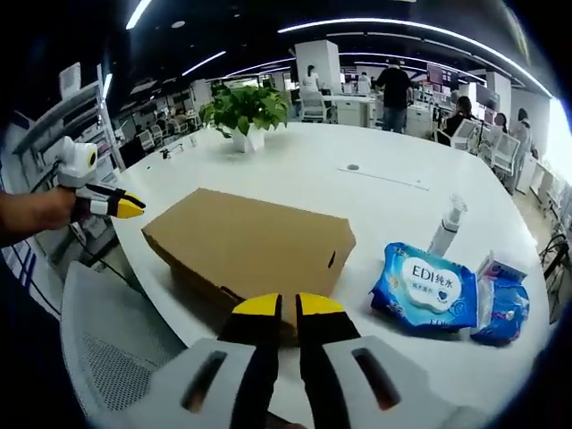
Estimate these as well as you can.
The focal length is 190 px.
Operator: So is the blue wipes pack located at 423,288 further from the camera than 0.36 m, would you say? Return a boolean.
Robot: False
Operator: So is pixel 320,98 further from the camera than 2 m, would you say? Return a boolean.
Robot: True
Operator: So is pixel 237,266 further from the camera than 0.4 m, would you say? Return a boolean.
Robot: False
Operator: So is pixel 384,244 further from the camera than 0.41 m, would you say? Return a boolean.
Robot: False
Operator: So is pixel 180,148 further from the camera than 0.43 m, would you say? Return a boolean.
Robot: True
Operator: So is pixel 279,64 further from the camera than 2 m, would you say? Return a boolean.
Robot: True
